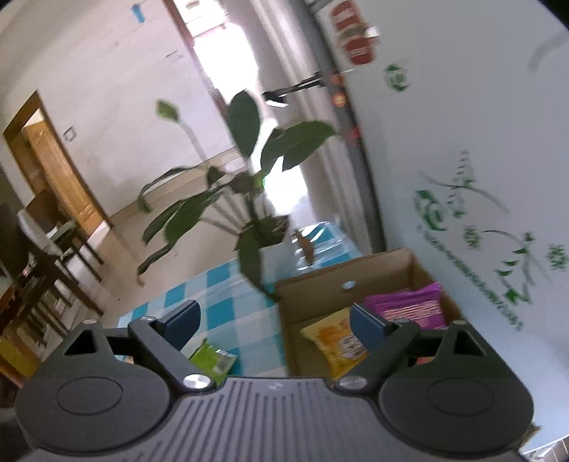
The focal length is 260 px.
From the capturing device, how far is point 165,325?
0.315 ft

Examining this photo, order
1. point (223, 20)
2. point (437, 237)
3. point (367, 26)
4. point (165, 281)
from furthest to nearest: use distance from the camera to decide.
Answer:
point (223, 20), point (165, 281), point (437, 237), point (367, 26)

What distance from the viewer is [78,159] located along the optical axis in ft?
7.16

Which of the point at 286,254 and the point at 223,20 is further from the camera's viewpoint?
the point at 223,20

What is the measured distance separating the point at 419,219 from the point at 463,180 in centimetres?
13.5

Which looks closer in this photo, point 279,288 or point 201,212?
point 201,212

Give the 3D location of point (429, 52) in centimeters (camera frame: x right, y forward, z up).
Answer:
(13.3, 15.4, 16.6)

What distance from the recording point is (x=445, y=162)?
0.730 ft

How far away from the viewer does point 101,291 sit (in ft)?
4.70

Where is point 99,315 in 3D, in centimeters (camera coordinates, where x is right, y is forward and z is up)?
(-96.9, 118.3, -39.1)

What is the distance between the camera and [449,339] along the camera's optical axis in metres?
0.07

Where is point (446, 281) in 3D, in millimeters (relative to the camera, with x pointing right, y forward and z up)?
(241, 313, -53)

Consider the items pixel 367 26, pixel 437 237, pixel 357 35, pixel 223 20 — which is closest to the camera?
pixel 367 26

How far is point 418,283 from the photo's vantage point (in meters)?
0.32

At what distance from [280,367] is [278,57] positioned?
474 millimetres

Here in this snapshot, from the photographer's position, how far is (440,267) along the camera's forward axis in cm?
32.2

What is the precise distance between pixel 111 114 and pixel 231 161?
54.21 inches

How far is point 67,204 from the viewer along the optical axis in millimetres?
2696

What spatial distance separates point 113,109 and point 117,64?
0.48 m

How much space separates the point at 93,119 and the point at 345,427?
300.3 cm

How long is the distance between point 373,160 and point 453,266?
0.738 ft

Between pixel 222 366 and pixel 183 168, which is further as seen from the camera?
pixel 183 168

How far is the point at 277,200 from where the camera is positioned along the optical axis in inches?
57.89
